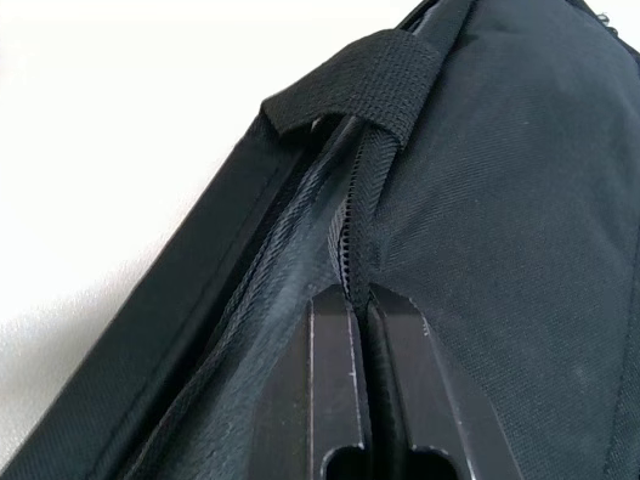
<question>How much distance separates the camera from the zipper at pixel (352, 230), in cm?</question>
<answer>10.0</answer>
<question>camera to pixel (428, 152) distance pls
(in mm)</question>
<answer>123</answer>
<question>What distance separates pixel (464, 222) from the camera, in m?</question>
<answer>0.121</answer>
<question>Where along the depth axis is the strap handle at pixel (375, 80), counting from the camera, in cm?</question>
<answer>10.8</answer>
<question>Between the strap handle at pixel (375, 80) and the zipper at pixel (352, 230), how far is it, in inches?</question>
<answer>1.4</answer>
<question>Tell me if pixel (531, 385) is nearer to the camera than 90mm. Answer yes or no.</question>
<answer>No.</answer>
